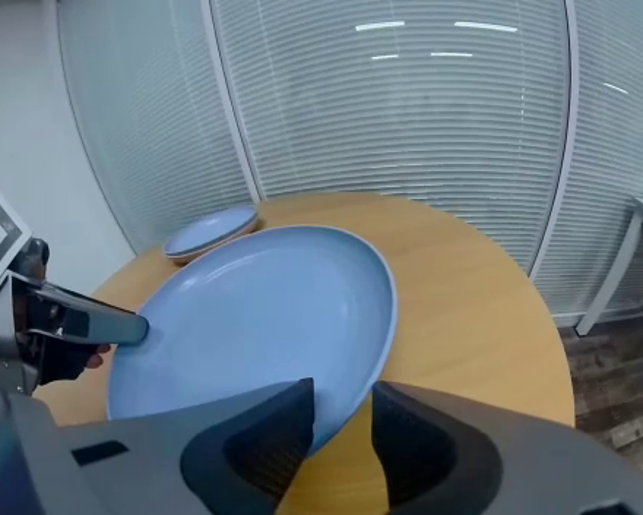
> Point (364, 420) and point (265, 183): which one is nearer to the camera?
point (364, 420)
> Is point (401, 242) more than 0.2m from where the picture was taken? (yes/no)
Yes
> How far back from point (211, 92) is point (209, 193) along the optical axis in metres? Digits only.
0.243
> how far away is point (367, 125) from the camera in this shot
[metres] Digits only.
0.654
